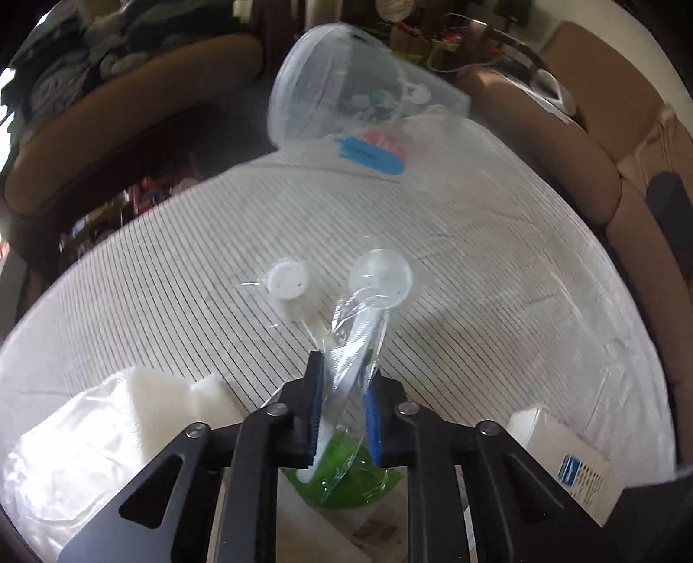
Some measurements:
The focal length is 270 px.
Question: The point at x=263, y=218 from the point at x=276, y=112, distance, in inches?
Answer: 2.7 in

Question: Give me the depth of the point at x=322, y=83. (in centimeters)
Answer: 12.4 cm

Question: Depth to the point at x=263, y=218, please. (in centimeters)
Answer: 16.2 cm

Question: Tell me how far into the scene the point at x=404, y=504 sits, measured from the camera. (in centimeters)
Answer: 9.3 cm

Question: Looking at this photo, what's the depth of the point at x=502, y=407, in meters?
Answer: 0.121 m

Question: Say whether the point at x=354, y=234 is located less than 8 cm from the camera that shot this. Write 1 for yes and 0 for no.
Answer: 0

